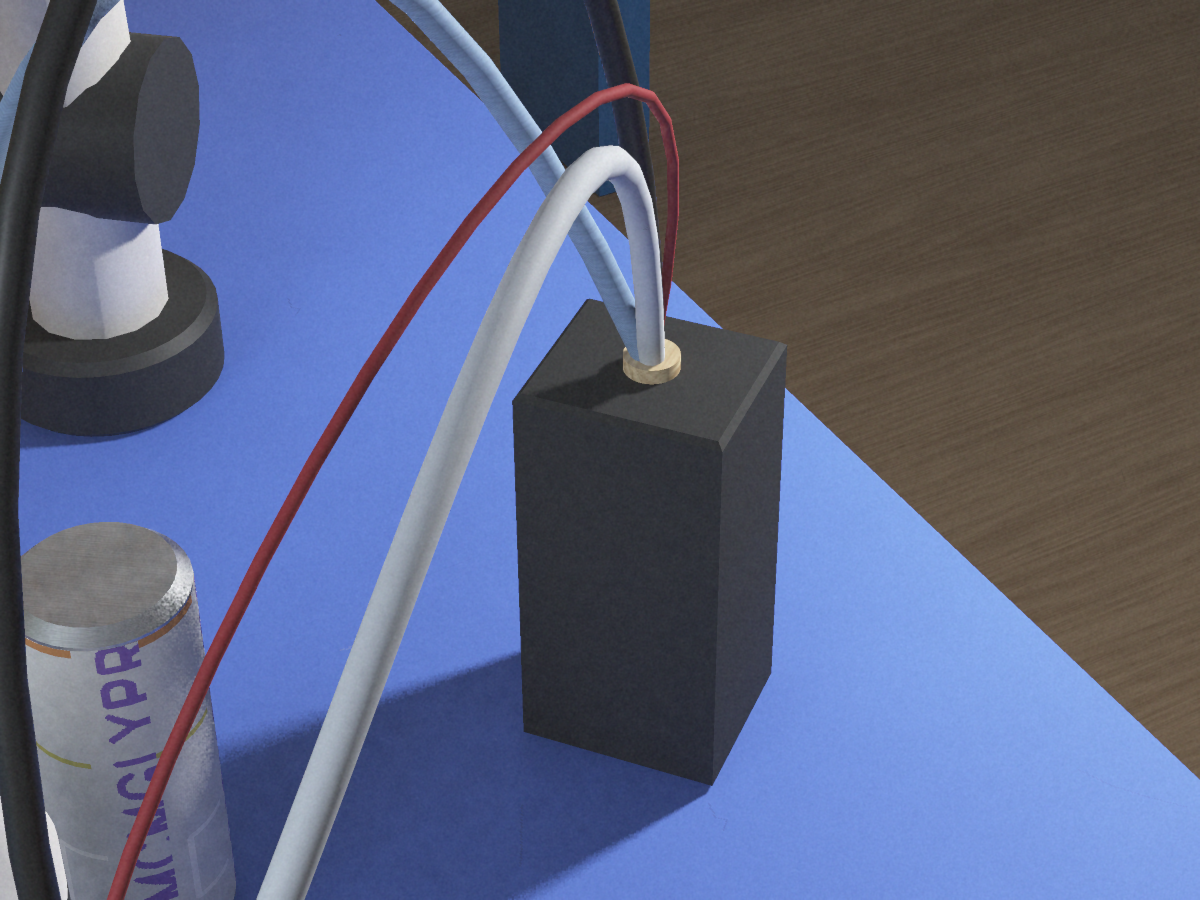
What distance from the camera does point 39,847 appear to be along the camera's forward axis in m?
0.491

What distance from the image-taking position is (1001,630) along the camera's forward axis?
87.6 cm

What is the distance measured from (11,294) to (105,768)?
0.912 feet

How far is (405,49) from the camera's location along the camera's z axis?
120.6cm

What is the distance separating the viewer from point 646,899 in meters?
0.779

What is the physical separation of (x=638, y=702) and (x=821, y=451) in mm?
186

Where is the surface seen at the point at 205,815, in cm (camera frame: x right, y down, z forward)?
(-11.6, 10.7, 73.8)

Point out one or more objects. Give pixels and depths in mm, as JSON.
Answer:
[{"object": "can", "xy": [123, 711], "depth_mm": 695}]

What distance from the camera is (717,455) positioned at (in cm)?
73.2

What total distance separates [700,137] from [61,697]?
67.49 inches

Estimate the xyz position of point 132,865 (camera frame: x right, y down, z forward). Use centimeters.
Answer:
(-9.0, 8.0, 48.5)

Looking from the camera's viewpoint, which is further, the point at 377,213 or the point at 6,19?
the point at 377,213

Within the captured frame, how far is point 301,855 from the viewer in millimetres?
456

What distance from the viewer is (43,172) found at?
45.7 centimetres

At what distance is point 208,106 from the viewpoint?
1.165 meters

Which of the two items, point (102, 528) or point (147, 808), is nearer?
point (147, 808)

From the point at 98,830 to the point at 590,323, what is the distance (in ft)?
0.697
